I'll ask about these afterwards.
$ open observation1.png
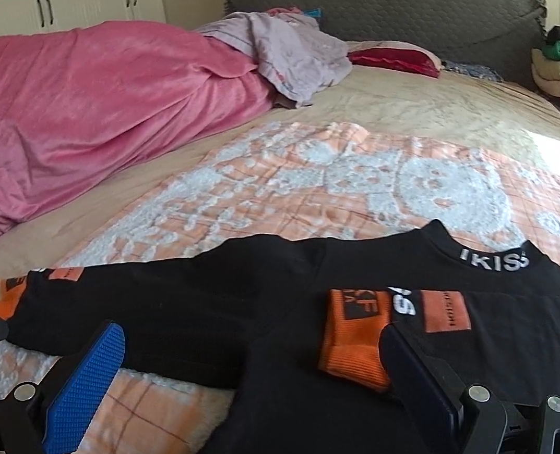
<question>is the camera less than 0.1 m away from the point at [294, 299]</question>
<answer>Nope</answer>
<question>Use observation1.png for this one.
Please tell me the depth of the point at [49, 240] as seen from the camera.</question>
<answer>0.391 m</answer>
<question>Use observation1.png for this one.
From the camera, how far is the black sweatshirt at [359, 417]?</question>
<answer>0.181 m</answer>
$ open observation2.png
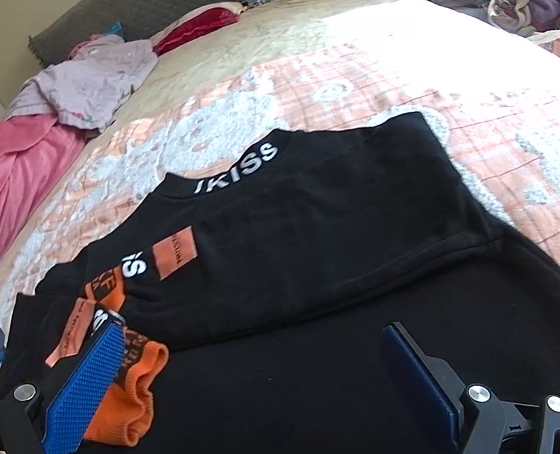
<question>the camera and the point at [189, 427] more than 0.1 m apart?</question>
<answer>Yep</answer>
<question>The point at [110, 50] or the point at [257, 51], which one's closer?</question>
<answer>The point at [257, 51]</answer>
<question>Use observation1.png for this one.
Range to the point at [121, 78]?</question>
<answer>0.483 m</answer>
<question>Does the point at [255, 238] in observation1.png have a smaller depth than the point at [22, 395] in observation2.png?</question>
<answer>Nope</answer>
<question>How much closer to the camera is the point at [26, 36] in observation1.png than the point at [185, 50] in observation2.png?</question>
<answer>0.722 m</answer>
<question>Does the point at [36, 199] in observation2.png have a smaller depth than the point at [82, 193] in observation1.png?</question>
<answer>Nope</answer>
